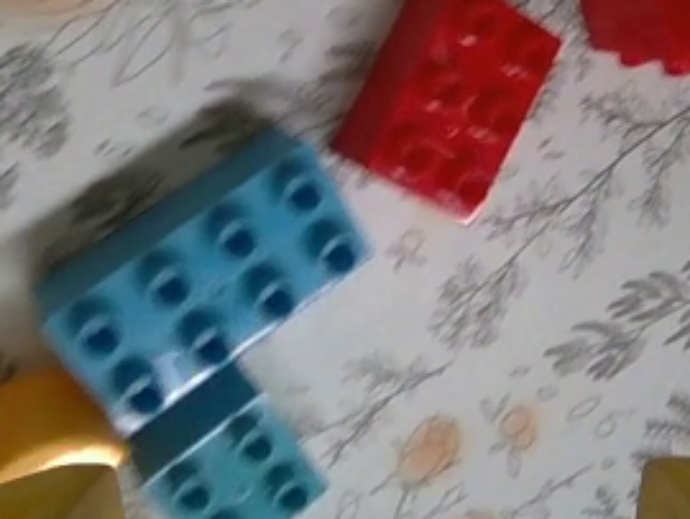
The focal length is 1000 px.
line length the spot at pixel (635, 47) to the large blue brick at pixel (208, 274): 0.116 m
further back: the spot at pixel (635, 47) or the large blue brick at pixel (208, 274): The spot at pixel (635, 47)
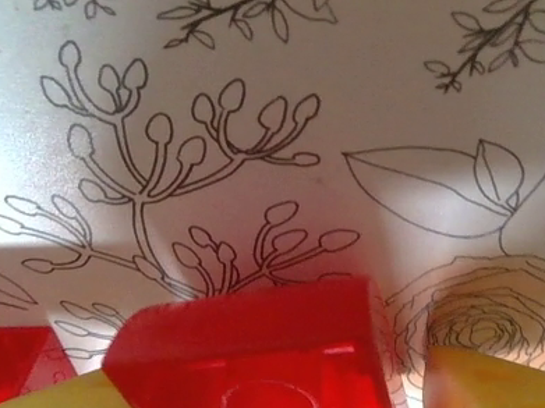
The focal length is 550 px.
line length the spot at pixel (371, 373) to the spot at pixel (478, 343): 0.033 m
